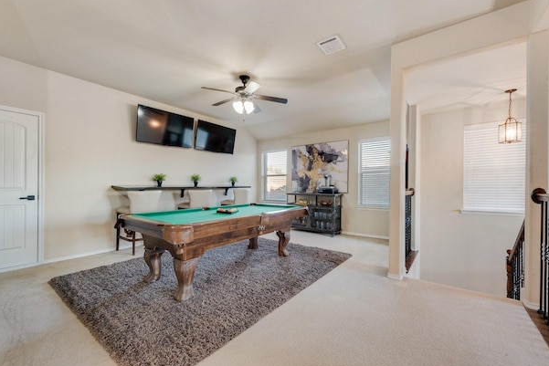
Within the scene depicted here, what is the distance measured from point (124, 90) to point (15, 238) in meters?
2.69

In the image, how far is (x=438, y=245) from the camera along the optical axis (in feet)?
14.3

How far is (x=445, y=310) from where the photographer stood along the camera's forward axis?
204 cm

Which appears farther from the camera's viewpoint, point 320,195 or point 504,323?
point 320,195

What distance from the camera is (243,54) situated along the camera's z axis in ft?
9.40

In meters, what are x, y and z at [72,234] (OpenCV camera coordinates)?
(-3.12, 0.79, 3.52)

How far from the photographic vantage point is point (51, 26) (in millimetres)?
2404

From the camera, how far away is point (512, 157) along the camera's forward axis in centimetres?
383

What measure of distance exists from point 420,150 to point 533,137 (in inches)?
100

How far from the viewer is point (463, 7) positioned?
2142 millimetres

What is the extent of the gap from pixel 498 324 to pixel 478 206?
9.73 feet

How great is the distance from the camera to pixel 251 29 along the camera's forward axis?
2422 millimetres

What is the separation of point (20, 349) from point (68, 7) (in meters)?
2.86

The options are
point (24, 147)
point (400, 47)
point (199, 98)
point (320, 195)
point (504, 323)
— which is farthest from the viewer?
point (320, 195)

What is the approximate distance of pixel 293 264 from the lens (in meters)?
3.15

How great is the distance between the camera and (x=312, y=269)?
9.72 ft

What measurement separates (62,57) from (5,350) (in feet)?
10.6

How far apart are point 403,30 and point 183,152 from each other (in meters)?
4.30

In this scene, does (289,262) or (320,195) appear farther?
(320,195)

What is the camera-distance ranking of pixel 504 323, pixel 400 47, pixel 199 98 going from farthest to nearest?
pixel 199 98 → pixel 400 47 → pixel 504 323

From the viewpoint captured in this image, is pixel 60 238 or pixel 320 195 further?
pixel 320 195

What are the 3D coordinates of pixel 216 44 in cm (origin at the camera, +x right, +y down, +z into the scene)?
(-68, -160, 267)

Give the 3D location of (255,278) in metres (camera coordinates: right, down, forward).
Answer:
(-0.22, 1.13, 2.67)
